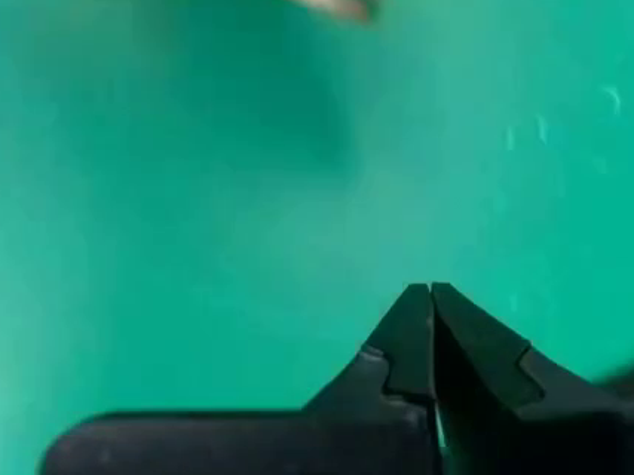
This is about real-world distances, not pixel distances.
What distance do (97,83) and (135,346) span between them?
82mm

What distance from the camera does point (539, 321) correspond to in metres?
0.19

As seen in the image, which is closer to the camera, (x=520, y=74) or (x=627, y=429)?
(x=627, y=429)

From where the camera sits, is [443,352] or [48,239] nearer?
[443,352]

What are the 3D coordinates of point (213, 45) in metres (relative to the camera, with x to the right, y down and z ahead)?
(-0.025, -0.047, 0.121)

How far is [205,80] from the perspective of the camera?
12.5 centimetres

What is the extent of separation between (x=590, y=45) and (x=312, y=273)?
0.11 meters

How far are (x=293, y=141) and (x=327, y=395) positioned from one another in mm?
89

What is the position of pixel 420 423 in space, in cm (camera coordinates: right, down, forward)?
(0.8, 1.4, 3.6)

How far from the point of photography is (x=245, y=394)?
182 millimetres

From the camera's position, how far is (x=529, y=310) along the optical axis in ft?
0.62

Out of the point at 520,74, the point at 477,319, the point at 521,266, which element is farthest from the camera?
the point at 521,266

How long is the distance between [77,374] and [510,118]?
6.24 inches

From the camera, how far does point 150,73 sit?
0.12 m

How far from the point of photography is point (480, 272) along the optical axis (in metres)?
0.17

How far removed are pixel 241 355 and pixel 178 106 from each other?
0.09 meters

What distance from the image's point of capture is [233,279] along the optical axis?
15.7 centimetres

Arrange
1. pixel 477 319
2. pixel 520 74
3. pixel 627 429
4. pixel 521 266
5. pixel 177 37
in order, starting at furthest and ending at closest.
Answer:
pixel 521 266 > pixel 520 74 > pixel 177 37 > pixel 477 319 > pixel 627 429

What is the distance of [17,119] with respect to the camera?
4.82 inches

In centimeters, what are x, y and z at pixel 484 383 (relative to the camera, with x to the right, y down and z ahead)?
(2.3, 2.0, 6.4)

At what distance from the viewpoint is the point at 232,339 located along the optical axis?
0.17 meters

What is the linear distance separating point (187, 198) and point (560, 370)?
107 millimetres
